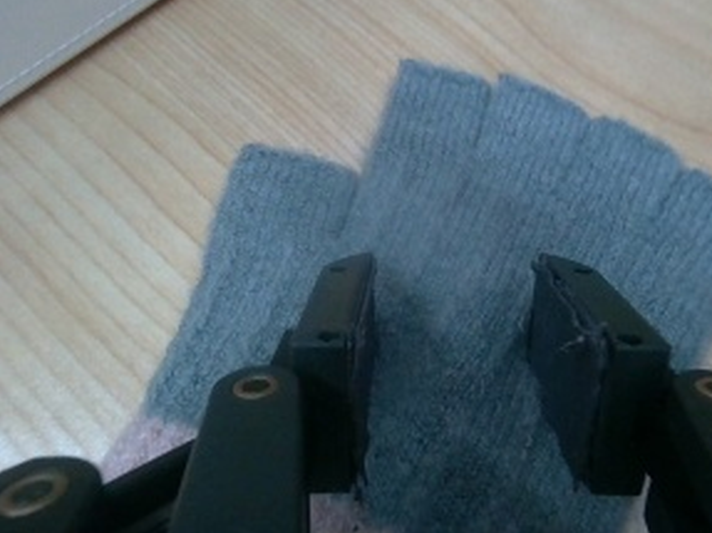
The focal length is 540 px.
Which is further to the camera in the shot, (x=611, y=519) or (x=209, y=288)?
(x=209, y=288)

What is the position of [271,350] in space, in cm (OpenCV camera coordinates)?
(-1.5, 1.6, 10.1)

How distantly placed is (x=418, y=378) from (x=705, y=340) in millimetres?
62

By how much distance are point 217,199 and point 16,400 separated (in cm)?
6.0

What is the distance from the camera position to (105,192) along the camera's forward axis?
138 millimetres

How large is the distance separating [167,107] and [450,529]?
0.124m

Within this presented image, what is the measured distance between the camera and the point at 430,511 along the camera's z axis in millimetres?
84

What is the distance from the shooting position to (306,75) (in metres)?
0.149

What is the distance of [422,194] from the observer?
108 mm

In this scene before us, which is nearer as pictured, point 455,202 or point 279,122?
point 455,202

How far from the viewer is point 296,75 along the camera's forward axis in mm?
149

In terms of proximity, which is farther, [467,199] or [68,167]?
[68,167]

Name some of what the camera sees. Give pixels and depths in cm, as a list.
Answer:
- grey glove [472,353]: 9.4 cm

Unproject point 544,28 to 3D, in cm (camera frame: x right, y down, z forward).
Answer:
(5.4, -6.8, 15.0)

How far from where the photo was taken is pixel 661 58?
0.143 meters

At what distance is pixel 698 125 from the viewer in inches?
5.23

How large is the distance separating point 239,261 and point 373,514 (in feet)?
0.179

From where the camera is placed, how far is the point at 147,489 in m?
0.063
